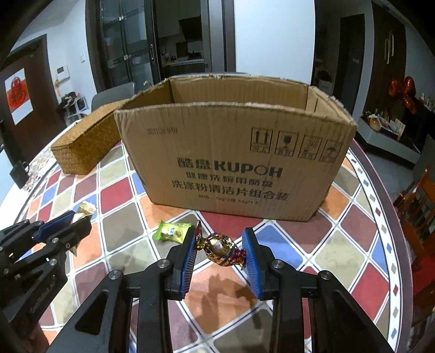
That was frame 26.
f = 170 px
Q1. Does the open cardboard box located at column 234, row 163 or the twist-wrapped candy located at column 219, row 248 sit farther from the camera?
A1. the open cardboard box

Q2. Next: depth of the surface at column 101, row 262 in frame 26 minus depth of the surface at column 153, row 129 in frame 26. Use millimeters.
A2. ~32 millimetres

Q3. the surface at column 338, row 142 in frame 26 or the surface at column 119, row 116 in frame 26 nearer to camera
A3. the surface at column 338, row 142 in frame 26

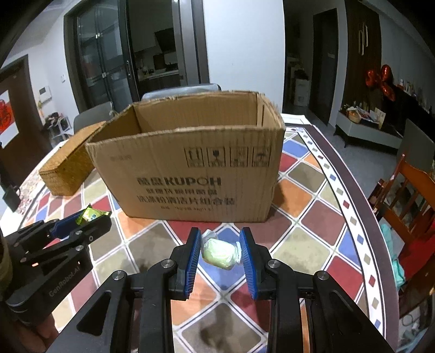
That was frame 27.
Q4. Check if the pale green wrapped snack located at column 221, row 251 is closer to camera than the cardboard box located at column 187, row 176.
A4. yes

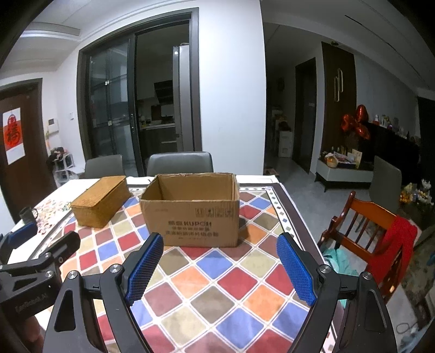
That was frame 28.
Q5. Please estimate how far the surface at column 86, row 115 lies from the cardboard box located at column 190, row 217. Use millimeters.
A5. ~2154 millimetres

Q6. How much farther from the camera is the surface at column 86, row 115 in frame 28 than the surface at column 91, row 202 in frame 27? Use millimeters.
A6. 1158 millimetres

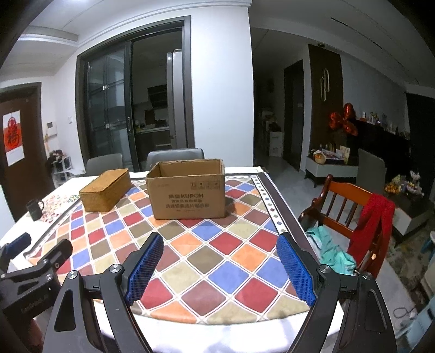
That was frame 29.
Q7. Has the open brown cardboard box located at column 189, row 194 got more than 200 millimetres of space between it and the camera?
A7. yes

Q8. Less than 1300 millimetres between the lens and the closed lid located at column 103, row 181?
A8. yes

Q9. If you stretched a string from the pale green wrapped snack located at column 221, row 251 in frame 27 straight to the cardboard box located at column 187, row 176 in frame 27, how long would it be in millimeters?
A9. ~92 millimetres

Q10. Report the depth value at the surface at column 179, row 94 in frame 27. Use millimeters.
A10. ~605 millimetres

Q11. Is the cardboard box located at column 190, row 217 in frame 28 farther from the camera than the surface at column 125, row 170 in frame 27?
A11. yes

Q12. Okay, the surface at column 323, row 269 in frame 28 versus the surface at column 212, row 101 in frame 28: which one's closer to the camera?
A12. the surface at column 323, row 269 in frame 28

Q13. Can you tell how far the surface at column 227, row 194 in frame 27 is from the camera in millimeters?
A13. ~194 millimetres

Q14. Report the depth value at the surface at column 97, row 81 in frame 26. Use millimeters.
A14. ~1207 millimetres

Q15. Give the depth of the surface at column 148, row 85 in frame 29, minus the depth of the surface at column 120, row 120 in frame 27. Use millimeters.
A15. 2826 millimetres

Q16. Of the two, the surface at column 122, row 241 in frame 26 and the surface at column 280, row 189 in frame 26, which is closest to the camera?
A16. the surface at column 280, row 189 in frame 26

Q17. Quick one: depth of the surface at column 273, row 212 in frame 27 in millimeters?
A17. ~251 millimetres

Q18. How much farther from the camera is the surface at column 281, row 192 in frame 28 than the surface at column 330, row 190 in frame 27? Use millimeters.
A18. 402 millimetres

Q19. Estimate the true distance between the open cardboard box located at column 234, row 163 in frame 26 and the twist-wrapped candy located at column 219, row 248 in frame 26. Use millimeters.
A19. ~79 millimetres

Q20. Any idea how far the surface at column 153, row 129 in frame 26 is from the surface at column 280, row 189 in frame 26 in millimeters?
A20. ~137 millimetres

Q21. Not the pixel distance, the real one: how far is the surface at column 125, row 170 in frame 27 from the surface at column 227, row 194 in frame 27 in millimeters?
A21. ~125 millimetres

